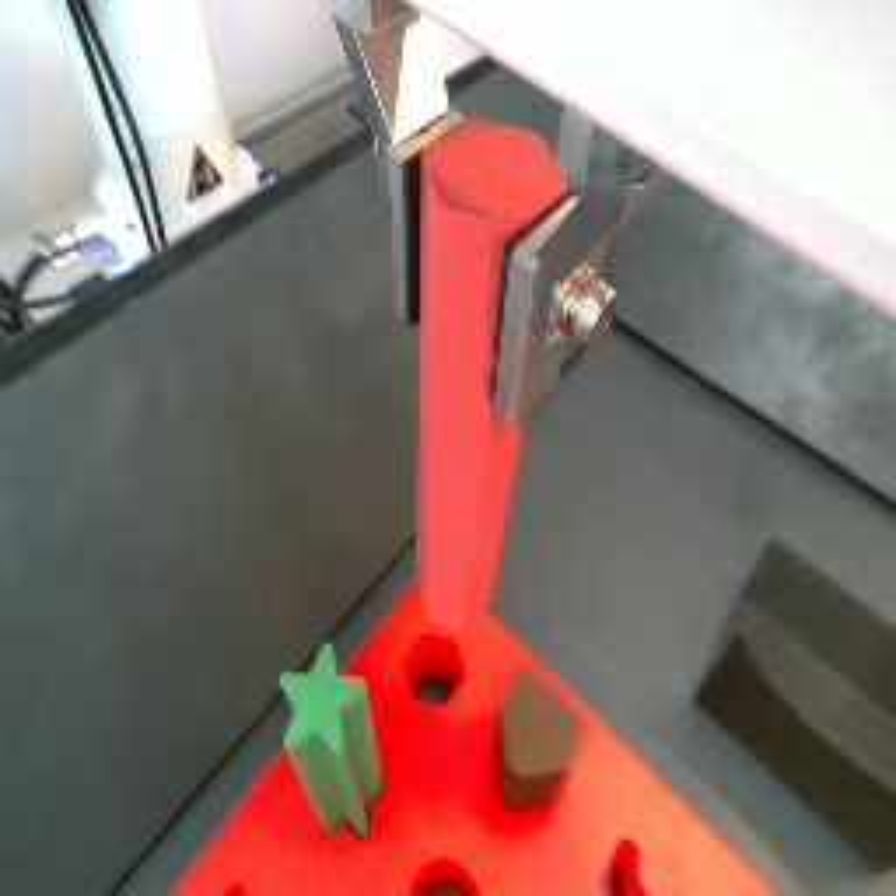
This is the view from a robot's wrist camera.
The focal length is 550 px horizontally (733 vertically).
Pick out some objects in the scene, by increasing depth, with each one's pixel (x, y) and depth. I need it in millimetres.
- green star-shaped block: [330, 736]; 211 mm
- dark brown curved block: [537, 733]; 263 mm
- red board with holes: [439, 820]; 290 mm
- dark brown curved block: [803, 680]; 373 mm

